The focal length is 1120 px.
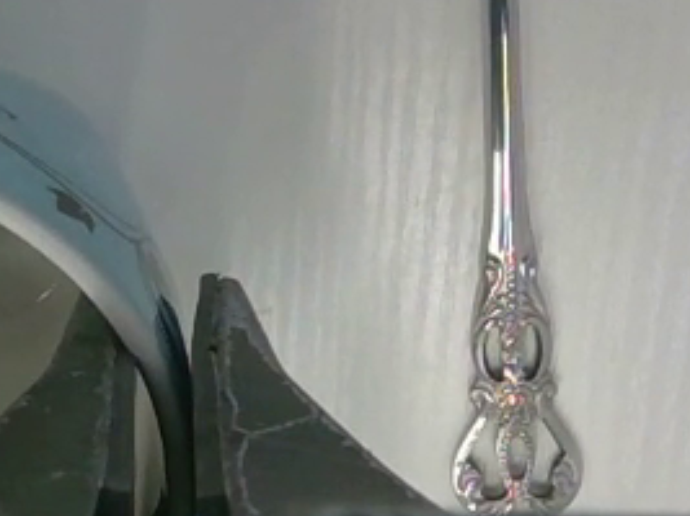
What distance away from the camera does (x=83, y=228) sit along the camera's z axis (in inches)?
4.86

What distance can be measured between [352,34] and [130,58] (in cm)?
4.2

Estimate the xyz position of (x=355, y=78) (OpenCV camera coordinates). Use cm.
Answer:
(0.1, -3.4, 20.9)

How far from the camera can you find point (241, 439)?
9.1 centimetres

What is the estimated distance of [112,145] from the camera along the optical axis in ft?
0.688

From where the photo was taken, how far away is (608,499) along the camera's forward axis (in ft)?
0.800

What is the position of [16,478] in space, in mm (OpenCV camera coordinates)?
(-24, 16, 81)

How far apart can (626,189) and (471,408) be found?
2.11 inches

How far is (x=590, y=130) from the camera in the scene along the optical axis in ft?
0.709

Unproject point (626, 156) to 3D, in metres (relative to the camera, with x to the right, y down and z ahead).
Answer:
(0.052, -0.020, 0.218)

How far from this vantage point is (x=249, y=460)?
8.6 cm

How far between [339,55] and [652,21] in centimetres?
5.7

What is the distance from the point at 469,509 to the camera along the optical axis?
0.793 ft

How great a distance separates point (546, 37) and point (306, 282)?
65 mm

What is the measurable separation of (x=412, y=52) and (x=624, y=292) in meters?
0.064

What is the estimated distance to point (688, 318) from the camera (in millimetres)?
231

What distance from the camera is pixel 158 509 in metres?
0.107
